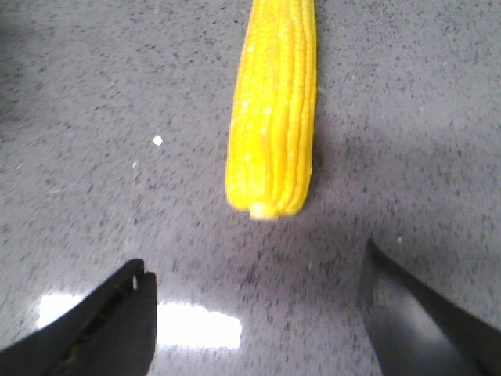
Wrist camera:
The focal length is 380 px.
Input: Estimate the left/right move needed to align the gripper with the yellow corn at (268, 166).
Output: Right 0.008 meters
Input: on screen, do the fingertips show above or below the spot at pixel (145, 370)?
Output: Above
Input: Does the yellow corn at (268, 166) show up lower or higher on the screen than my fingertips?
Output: Higher
